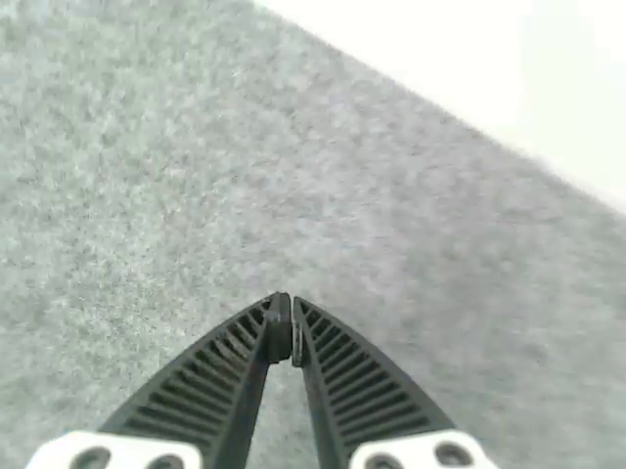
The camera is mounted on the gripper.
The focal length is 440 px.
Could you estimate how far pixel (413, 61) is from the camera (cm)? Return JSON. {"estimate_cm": 23}
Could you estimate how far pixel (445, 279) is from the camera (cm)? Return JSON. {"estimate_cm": 20}
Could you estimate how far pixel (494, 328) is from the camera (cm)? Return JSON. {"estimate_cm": 19}
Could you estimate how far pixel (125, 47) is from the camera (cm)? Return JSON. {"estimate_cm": 20}
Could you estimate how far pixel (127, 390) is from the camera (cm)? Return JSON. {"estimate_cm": 15}
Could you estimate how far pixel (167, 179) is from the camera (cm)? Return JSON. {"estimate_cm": 18}
